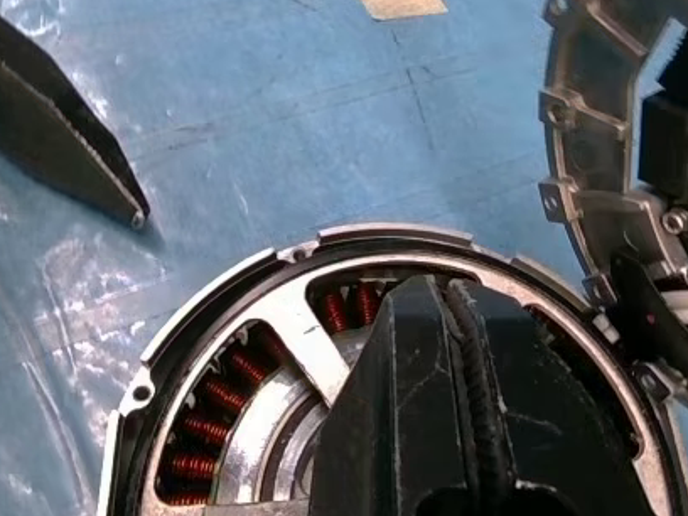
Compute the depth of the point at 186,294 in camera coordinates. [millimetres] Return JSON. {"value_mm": 145}
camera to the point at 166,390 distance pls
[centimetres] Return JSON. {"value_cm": 10.5}
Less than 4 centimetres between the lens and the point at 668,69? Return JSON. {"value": false}
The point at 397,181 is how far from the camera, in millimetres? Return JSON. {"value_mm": 166}
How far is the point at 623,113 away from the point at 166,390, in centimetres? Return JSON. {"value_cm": 8.2}
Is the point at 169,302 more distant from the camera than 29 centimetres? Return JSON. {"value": false}
